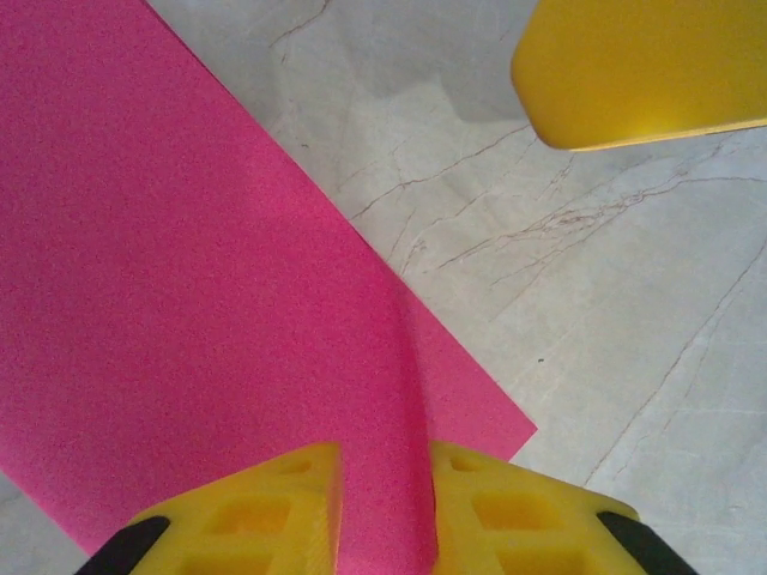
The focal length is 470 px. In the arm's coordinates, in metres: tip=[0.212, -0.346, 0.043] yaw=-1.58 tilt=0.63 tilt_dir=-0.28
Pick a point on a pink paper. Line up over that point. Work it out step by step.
Pink paper: at (200, 324)
Spot straight below the gripper: (361, 445)
Offset right in the image ~ -0.039 m
Offset up in the image ~ 0.031 m
Image right, in the arm's axes = (cos(yaw), sin(yaw)) = (cos(-1.58), sin(-1.58)) = (-0.009, -1.000)
Image up, in the arm's axes = (-sin(yaw), cos(yaw)) = (1.000, -0.009)
Move = offset right * image right + offset up * image up = -0.039 * (-0.009, -1.000) + 0.031 * (1.000, -0.009) = (0.031, 0.039) m
New position = tip + move = (0.212, -0.346) + (0.031, 0.039) = (0.243, -0.307) m
Length of the move = sqrt(0.031**2 + 0.039**2) = 0.050 m
Lined up before the move (within 0.02 m)? 0.050 >= 0.02, so no
